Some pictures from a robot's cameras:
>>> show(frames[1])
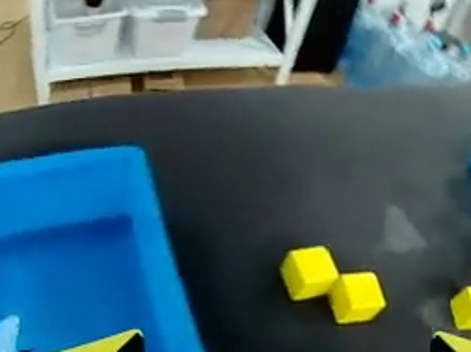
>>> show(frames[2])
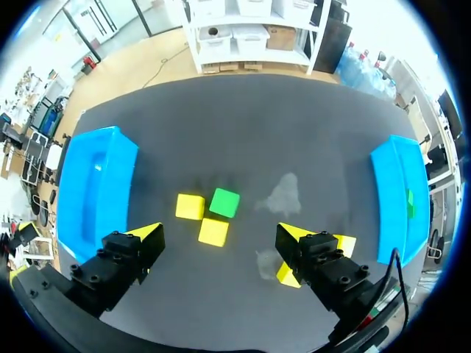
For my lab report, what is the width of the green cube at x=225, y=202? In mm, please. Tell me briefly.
About 33mm, judging by the image.

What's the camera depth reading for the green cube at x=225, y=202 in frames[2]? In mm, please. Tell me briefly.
About 183mm.

